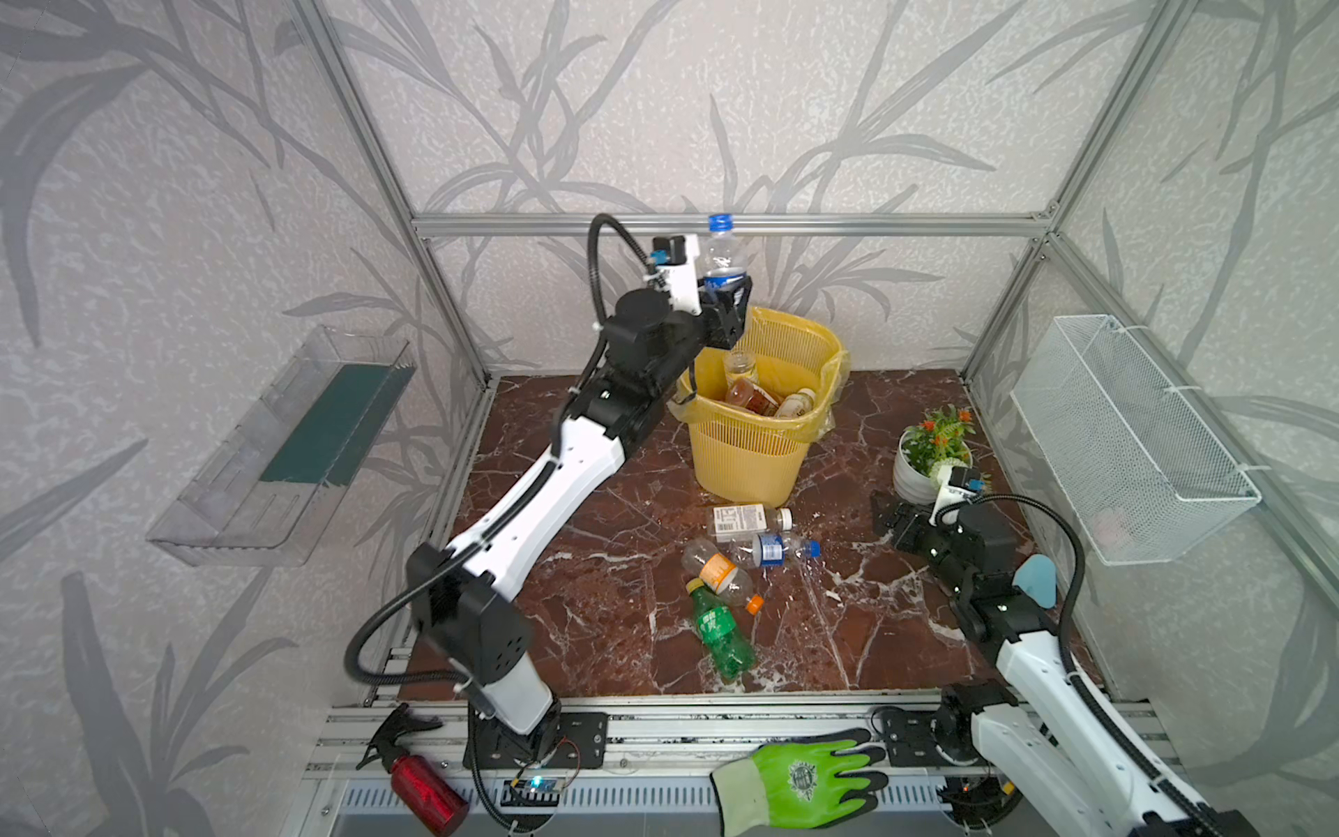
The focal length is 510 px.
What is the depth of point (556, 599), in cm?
88.9
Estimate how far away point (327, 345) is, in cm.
77.7
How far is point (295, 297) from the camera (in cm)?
71.9
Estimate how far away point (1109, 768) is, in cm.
44.5
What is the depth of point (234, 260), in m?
0.624
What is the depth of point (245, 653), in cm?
63.9
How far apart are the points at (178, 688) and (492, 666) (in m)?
0.406
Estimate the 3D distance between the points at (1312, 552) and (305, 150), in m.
1.342
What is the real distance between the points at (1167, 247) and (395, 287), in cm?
126.9
